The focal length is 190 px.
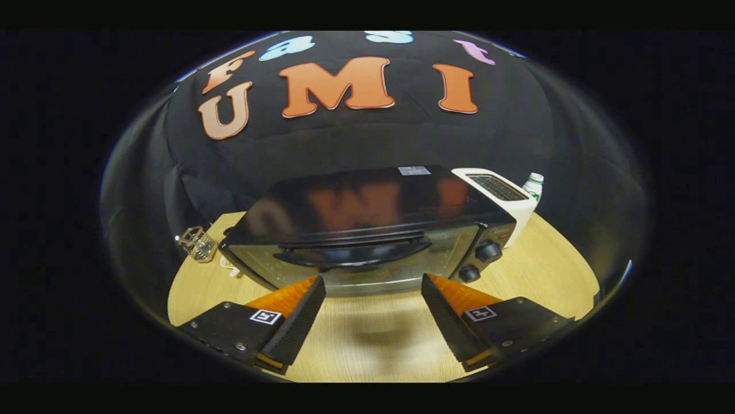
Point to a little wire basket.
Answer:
(197, 243)

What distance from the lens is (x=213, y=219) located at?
71.3 cm

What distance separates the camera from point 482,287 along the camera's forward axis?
0.961 ft

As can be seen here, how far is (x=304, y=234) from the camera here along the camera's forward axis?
187mm

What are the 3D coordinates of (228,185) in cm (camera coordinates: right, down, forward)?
(-59.8, -13.9, 60.4)

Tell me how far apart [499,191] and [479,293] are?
32.5 centimetres

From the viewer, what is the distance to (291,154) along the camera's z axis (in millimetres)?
557

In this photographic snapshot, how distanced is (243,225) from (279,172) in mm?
456

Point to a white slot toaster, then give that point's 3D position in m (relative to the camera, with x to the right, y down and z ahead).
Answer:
[505, 198], at (0.262, -0.036, 0.301)

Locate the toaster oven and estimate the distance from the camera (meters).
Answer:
(367,230), 0.188 meters

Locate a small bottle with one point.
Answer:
[534,187]

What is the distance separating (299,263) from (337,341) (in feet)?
0.613

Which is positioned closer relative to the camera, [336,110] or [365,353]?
[365,353]

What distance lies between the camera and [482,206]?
205 millimetres

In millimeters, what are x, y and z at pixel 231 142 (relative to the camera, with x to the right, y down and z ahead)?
(-515, -301, 494)

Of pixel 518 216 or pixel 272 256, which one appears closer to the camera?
pixel 272 256

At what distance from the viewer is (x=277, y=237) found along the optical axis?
0.610 ft

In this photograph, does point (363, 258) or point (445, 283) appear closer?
point (445, 283)

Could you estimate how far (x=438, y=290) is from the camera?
0.367 ft

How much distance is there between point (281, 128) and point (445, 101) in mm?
541

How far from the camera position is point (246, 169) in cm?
57.0
